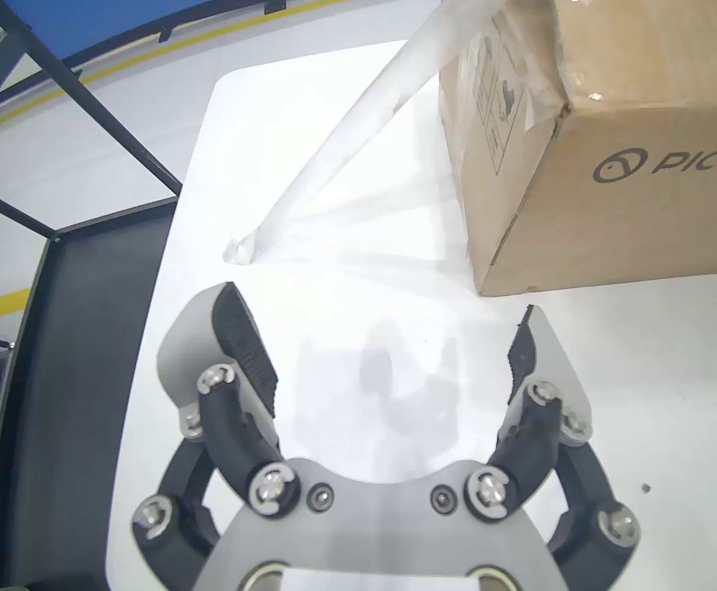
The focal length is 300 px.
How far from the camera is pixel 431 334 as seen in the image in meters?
0.23

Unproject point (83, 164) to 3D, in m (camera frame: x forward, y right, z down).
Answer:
(1.461, -1.382, -0.657)

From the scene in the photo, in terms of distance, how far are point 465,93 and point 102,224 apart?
2.570ft

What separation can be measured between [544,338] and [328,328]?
17.7 centimetres

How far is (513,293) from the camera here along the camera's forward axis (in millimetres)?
223

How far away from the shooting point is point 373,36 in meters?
1.44

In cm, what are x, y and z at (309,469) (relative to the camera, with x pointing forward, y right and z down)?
(6.5, -1.1, 3.8)

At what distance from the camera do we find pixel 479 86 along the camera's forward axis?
160 millimetres

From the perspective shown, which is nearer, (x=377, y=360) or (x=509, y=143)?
(x=509, y=143)

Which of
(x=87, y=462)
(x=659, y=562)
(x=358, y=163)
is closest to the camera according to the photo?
(x=659, y=562)

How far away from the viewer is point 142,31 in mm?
1818

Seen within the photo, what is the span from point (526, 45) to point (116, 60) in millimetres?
2883

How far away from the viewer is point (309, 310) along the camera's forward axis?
26.1 cm

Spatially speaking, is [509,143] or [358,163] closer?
[509,143]

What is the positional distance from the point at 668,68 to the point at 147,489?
1.253 feet

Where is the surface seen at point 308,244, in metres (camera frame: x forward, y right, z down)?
(0.287, -0.048, -0.049)

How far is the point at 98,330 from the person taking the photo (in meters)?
0.56

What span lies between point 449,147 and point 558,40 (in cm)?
21.3

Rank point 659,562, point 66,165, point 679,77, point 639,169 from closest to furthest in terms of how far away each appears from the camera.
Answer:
point 679,77 < point 639,169 < point 659,562 < point 66,165

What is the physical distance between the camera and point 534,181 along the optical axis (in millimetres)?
112

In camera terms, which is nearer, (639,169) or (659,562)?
(639,169)

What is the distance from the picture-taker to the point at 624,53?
80mm

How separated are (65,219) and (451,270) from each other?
178.6 centimetres
